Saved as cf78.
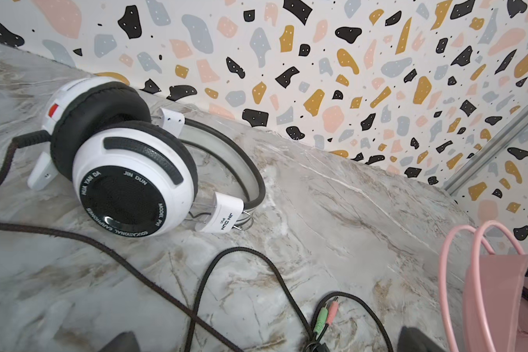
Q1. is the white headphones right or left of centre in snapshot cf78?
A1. left

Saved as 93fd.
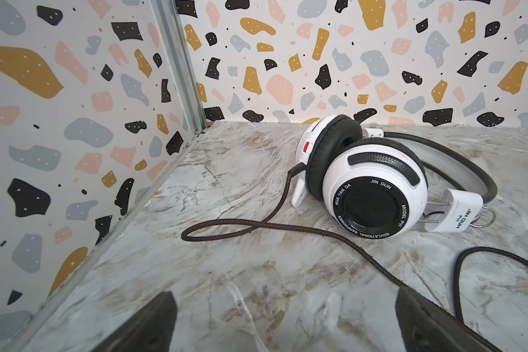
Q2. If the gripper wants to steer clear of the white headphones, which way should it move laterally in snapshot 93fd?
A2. left

